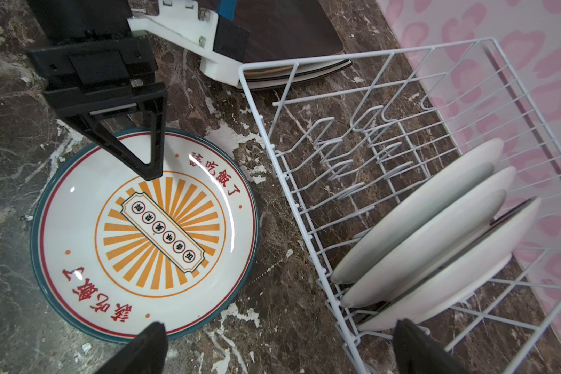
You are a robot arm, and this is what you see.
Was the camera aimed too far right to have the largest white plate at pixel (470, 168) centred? no
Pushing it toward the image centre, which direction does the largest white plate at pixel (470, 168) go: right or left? left
